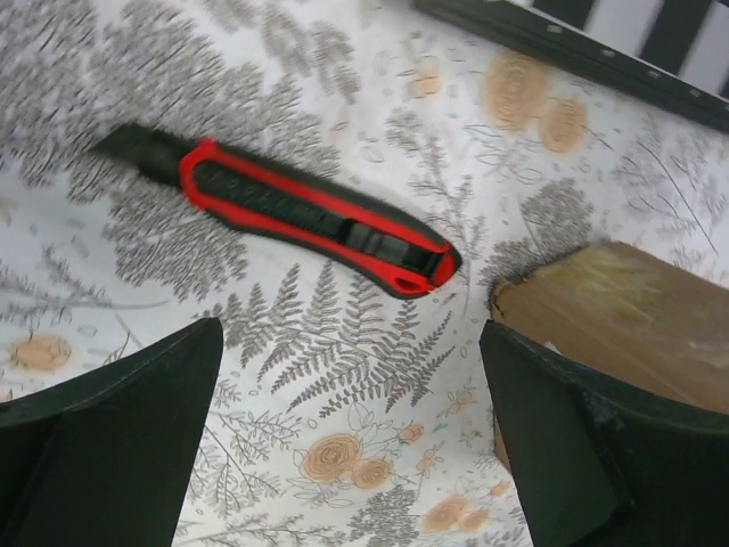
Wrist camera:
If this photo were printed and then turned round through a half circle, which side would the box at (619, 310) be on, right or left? Left
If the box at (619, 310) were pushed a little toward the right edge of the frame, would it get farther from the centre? Yes
